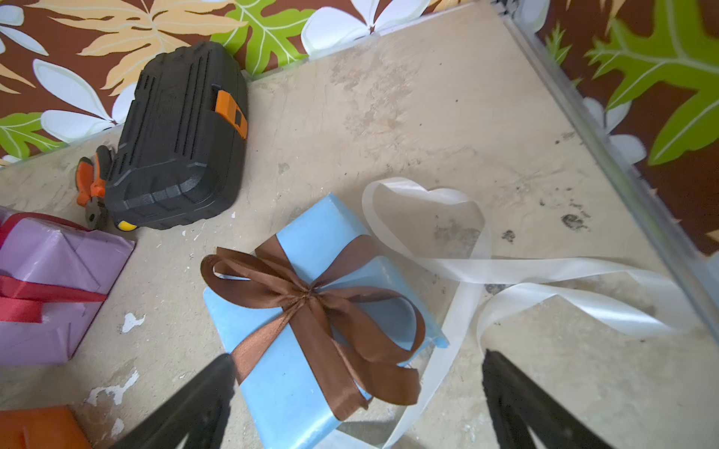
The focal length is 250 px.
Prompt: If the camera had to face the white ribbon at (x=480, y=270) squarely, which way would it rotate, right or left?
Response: Right.

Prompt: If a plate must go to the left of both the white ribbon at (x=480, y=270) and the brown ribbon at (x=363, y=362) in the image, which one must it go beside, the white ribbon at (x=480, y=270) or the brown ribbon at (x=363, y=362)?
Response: The brown ribbon.

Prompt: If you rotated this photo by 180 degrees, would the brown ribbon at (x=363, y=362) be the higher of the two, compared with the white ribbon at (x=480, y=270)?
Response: Yes.

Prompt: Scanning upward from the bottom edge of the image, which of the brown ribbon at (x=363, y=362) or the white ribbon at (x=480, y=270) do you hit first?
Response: The brown ribbon.

